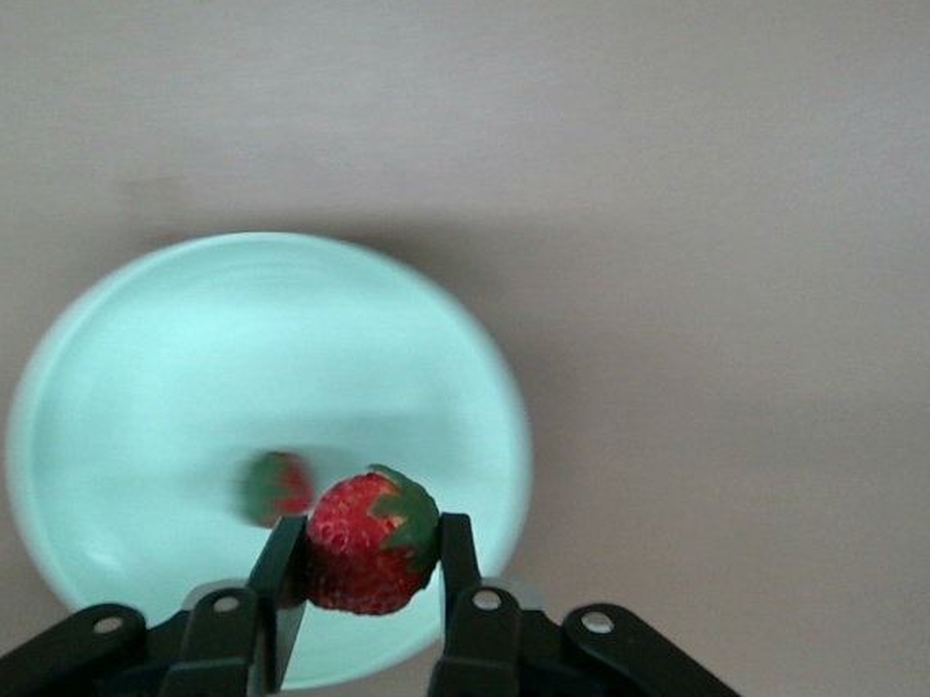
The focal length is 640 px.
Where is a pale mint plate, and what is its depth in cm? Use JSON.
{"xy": [221, 349], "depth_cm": 25.5}
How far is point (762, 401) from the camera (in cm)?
28.8
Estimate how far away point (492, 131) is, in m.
0.252
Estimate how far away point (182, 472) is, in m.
0.265
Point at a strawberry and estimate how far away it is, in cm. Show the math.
Location: (375, 521)
Endpoints: (372, 465), (372, 614)
Span in pixels = 614 − 465 = 149 px
Actual span ≈ 3.4 cm
Distance from the camera = focal length × actual span ÷ span in pixels = 640 × 3.4 ÷ 149 = 14.6 cm
